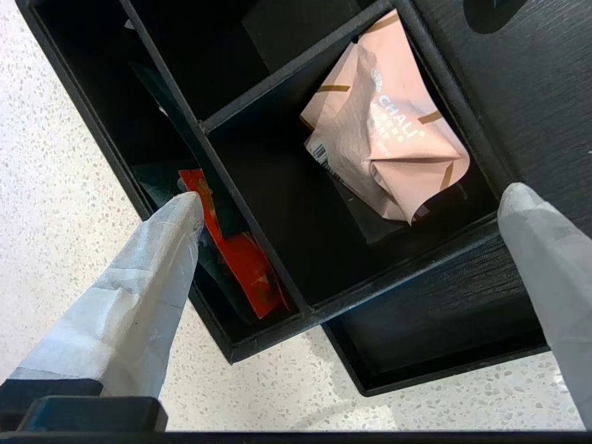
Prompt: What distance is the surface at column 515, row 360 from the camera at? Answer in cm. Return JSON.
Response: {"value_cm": 18.8}

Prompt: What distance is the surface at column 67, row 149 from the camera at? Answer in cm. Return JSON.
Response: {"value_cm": 32.5}

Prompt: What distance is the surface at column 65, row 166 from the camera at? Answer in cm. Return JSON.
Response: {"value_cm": 33.2}

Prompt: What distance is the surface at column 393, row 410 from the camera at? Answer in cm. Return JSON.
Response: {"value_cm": 24.2}

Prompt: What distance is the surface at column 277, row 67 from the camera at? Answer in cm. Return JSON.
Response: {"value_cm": 20.2}

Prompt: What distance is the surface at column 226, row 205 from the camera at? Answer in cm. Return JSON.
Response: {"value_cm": 15.3}

